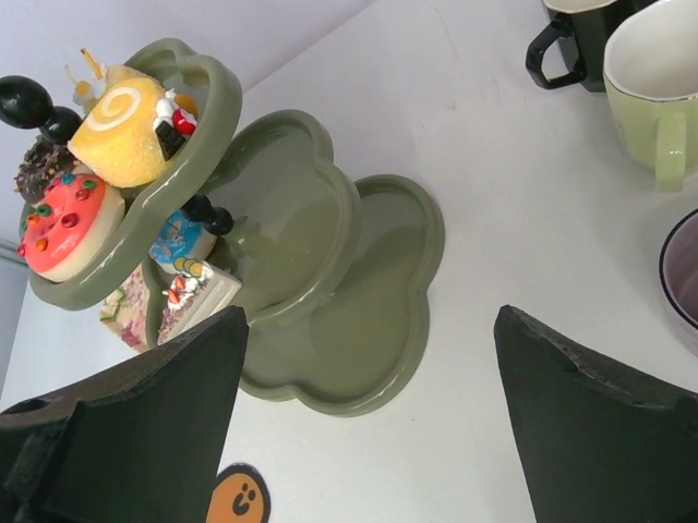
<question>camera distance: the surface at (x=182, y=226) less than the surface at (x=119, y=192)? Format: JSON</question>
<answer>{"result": false}</answer>
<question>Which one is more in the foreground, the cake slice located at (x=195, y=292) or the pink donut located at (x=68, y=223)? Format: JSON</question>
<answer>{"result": "pink donut"}</answer>
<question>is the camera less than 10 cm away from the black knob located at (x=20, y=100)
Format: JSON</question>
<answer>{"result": false}</answer>
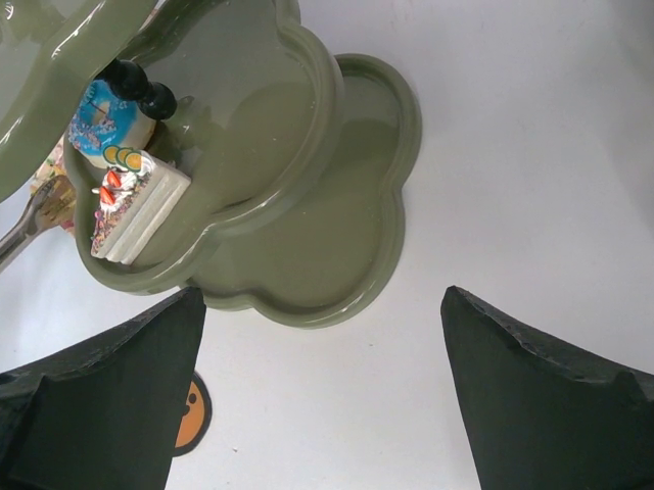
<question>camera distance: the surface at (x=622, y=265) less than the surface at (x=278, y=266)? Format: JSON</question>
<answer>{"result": true}</answer>
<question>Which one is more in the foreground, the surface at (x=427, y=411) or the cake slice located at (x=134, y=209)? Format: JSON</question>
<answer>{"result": "cake slice located at (x=134, y=209)"}</answer>
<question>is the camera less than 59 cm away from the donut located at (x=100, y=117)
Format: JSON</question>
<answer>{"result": true}</answer>
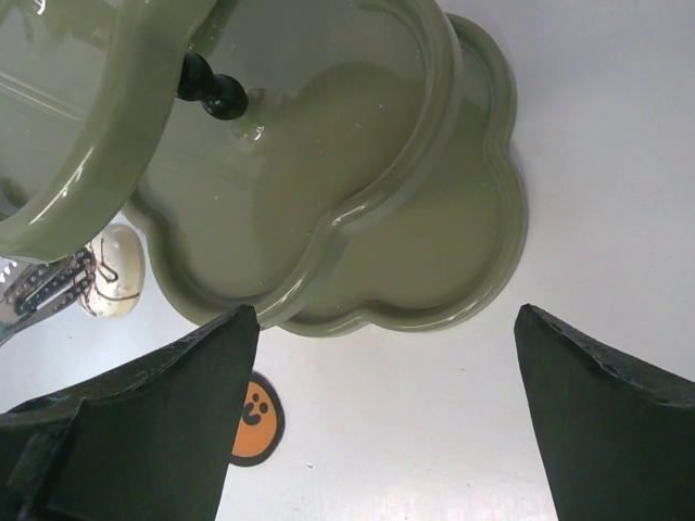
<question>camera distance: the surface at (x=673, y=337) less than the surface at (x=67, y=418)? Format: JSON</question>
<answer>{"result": false}</answer>
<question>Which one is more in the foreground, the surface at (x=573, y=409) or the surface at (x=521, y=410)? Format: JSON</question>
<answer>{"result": "surface at (x=573, y=409)"}</answer>
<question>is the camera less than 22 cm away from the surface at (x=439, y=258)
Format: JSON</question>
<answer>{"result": false}</answer>
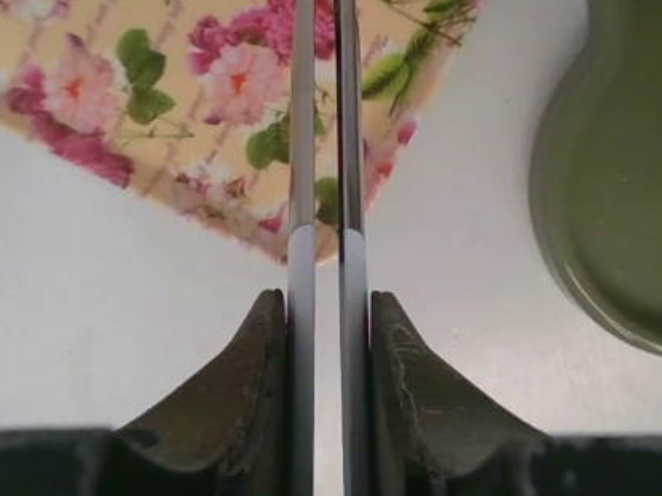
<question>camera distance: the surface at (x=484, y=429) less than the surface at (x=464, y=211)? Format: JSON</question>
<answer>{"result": true}</answer>
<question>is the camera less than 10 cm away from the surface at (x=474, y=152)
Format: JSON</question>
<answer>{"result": false}</answer>
